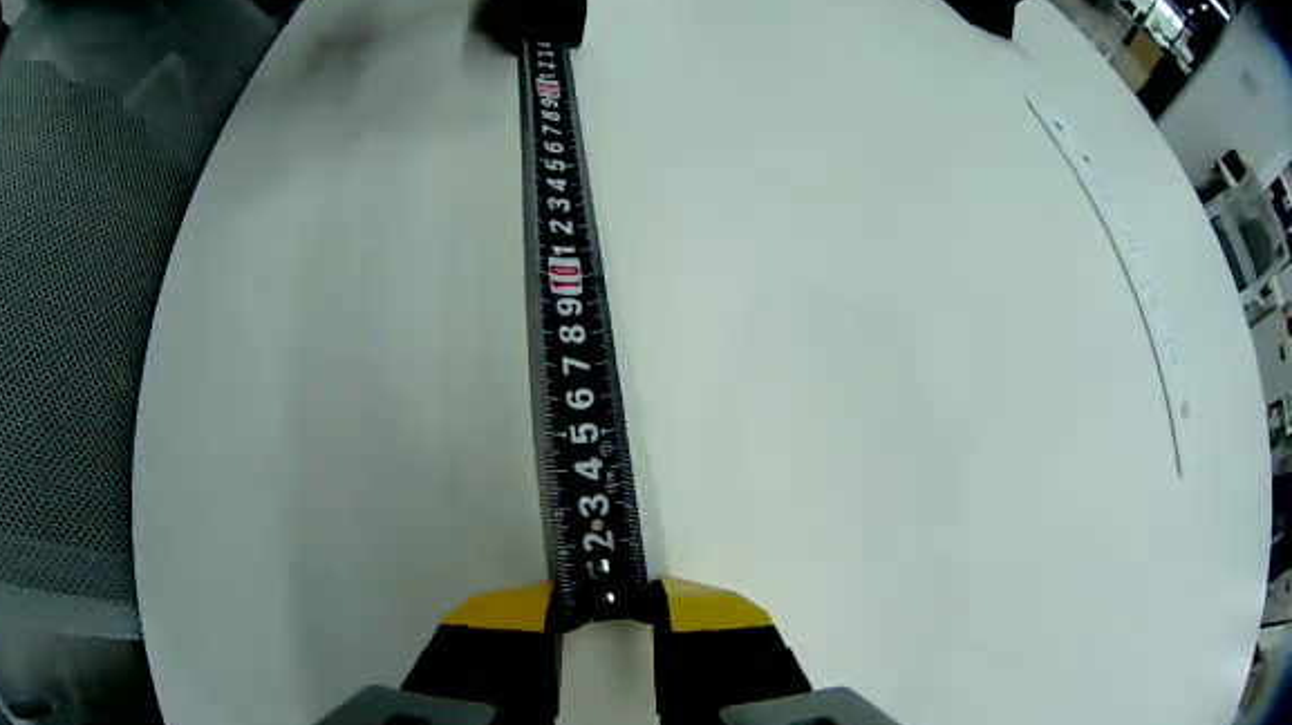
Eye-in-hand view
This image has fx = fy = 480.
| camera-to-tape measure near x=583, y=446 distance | 12.5 cm |
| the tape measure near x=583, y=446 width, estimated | 2.4 cm |
